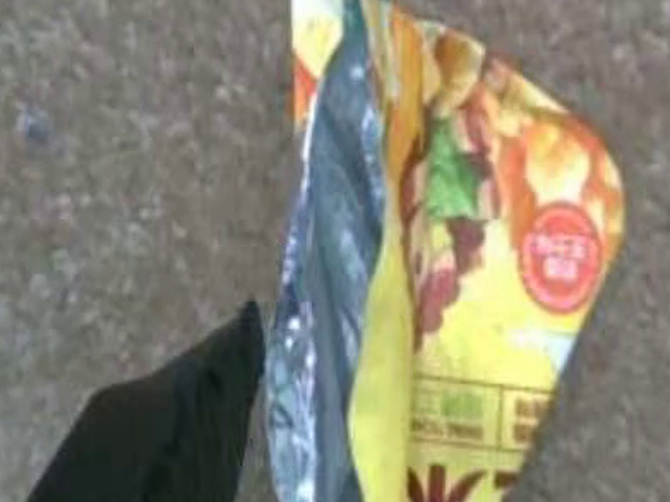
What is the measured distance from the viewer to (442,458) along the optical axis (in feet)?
0.550

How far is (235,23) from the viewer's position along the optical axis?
0.210 meters

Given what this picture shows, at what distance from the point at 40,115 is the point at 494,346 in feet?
0.415

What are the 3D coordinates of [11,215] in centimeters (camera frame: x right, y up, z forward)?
(-8.1, 0.6, 22.3)

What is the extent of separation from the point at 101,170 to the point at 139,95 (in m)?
0.017

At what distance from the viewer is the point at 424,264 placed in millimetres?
170

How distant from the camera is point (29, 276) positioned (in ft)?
0.719

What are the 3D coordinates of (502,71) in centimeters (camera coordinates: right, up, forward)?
(3.5, 2.8, 17.2)

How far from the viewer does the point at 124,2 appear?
220 millimetres

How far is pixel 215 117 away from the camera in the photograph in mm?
209

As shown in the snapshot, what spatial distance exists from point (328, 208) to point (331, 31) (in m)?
0.023

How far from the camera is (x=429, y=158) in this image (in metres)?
0.173

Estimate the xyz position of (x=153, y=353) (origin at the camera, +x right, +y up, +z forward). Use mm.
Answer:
(-43, -19, 207)

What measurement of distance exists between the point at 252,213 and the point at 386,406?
71mm

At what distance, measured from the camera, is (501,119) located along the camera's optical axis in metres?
0.171

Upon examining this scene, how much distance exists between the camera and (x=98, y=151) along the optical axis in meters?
0.218
